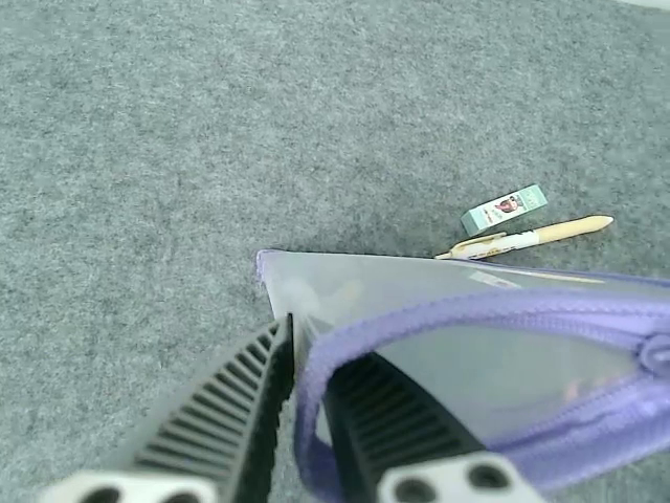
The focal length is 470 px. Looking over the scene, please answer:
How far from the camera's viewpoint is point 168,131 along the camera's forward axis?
31.4cm

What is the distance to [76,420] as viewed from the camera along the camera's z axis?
255 mm

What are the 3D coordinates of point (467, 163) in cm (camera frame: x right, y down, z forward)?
(9.8, -6.4, 34.5)

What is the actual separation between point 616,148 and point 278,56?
0.270 m

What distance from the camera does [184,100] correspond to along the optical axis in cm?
32.3

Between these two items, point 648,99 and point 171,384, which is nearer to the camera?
point 171,384

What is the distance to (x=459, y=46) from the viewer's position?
377 mm

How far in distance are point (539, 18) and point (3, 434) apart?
1.574ft

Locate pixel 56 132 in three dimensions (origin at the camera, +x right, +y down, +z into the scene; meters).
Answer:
(-0.176, -0.075, 0.301)

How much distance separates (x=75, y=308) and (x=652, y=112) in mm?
452

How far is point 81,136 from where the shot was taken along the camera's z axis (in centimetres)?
30.2

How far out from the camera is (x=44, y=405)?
254 mm

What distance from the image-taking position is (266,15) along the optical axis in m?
0.355

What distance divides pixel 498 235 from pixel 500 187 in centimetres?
4.1

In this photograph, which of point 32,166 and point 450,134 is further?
point 450,134

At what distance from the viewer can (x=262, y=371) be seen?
4.39 inches

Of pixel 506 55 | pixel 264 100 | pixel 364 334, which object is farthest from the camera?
pixel 506 55

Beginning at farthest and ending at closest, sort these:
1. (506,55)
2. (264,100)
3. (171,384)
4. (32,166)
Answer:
1. (506,55)
2. (264,100)
3. (32,166)
4. (171,384)

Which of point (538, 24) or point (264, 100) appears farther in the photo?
point (538, 24)

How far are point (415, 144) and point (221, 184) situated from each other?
14.1 cm

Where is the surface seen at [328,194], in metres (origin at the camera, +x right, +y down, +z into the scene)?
(-0.003, -0.039, 0.320)

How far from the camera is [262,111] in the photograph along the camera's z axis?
0.330 meters

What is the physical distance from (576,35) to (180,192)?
0.351m
